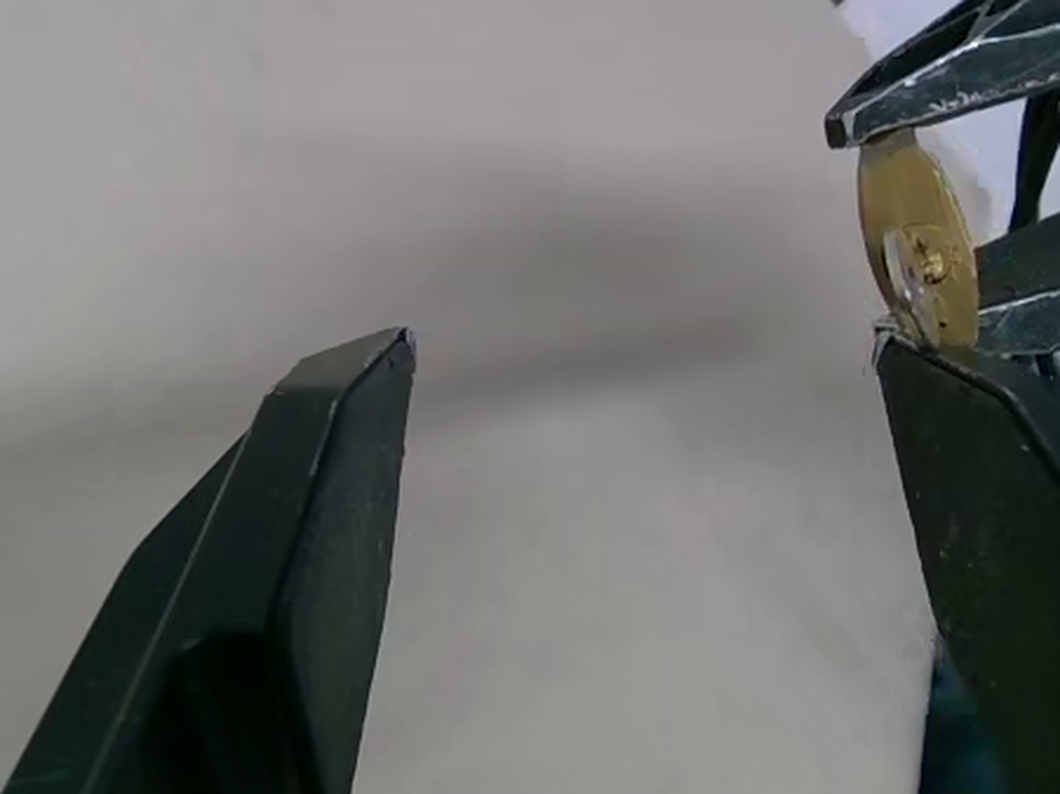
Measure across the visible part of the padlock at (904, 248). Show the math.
Actual size: about 1.1 cm
Edges: (869, 261), (967, 228)
Size in the image = sqrt((967 - 869)^2 + (261 - 228)^2) = 103 px
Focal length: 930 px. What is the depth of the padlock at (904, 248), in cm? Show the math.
Distance = focal length * actual size / size in the image = 930 * 1.1 / 103 = 9.9 cm
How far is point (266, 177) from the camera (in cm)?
23.9
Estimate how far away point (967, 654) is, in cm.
7.9
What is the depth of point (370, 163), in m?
0.265
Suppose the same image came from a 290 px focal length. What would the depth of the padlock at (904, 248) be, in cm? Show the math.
Distance = focal length * actual size / size in the image = 290 * 1.1 / 103 = 3.1 cm
